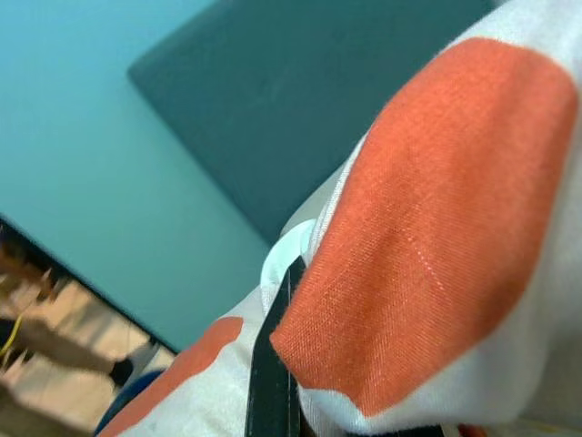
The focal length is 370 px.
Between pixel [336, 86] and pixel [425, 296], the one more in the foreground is pixel [425, 296].
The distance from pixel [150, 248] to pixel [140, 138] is 0.271 m.
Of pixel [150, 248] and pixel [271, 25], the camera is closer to pixel [271, 25].
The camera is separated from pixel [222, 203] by 0.960 m.
